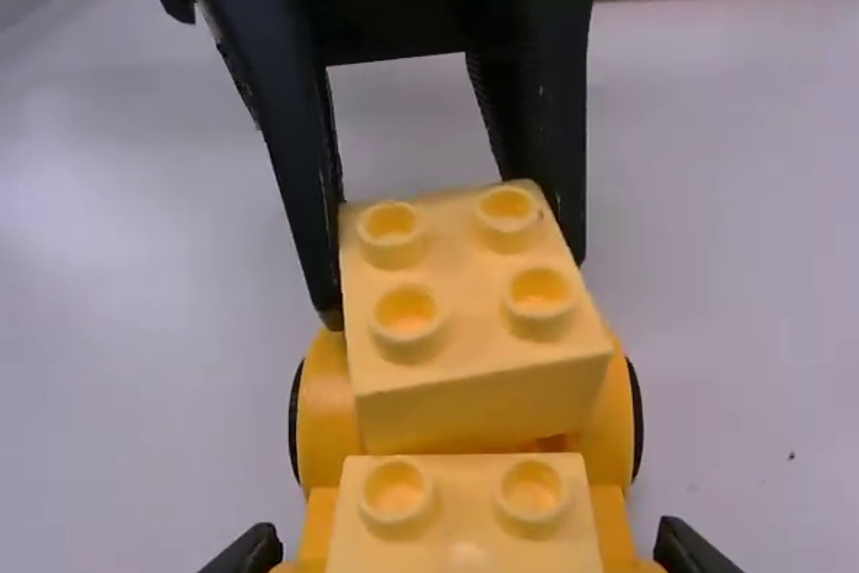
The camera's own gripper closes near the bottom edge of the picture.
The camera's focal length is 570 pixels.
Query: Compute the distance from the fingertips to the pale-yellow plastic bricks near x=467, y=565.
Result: 1.1 inches
